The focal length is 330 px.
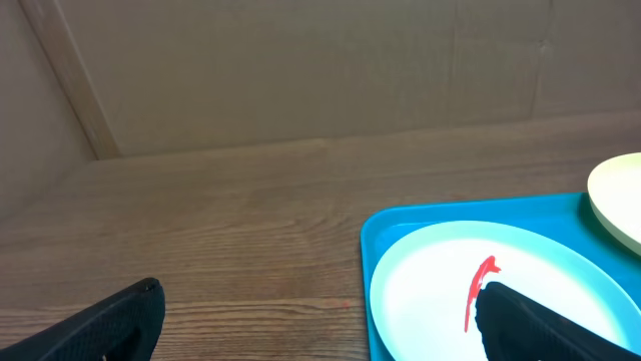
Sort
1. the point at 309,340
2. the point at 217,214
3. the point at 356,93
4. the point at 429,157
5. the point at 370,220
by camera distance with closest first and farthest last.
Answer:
the point at 309,340 → the point at 370,220 → the point at 217,214 → the point at 429,157 → the point at 356,93

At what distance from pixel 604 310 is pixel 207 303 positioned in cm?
32.9

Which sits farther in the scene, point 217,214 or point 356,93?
point 356,93

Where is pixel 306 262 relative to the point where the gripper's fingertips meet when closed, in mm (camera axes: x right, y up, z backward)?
(-15, -51, -247)

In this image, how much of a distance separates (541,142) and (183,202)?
0.551 metres

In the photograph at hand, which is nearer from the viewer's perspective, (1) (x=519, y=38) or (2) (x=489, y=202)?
(2) (x=489, y=202)

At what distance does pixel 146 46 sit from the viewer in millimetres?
569

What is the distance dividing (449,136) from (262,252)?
37.6 cm

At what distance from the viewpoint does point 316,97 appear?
59.0 cm

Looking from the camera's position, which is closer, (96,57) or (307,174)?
(307,174)

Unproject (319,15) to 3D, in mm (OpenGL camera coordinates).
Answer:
(-3, 267, -522)

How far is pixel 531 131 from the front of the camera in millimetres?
534

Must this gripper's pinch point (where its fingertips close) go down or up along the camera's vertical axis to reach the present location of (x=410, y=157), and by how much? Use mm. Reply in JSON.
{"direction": "up", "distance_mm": 71}

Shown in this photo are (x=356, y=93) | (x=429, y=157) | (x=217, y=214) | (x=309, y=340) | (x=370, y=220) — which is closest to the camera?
(x=309, y=340)

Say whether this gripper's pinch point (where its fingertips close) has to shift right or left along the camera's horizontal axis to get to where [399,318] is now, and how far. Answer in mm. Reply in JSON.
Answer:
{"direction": "right", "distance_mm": 63}

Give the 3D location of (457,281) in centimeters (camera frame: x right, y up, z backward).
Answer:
(12.0, -8.9, -28.8)

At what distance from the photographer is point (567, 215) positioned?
1.135 feet

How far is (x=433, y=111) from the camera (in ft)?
1.931

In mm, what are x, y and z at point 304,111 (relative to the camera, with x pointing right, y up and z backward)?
(-31, 129, -605)

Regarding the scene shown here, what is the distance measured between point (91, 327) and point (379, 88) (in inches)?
22.21

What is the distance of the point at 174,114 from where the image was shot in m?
0.628

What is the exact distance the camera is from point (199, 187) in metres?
0.518

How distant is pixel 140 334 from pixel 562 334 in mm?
98

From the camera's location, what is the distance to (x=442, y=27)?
519 millimetres

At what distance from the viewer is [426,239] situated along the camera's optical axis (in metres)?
0.321

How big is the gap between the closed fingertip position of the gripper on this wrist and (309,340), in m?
0.194

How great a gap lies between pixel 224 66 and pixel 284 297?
0.434 m
